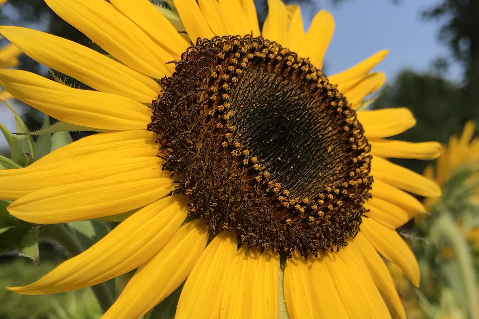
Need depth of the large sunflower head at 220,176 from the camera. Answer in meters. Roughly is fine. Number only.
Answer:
0.31
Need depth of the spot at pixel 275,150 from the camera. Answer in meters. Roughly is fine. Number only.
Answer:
0.34
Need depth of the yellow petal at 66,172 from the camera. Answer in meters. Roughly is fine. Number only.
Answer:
0.28
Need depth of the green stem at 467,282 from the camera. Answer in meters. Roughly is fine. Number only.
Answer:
0.70
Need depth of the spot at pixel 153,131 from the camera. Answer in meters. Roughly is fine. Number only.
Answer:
0.30
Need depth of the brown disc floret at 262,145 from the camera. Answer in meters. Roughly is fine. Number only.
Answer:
0.33
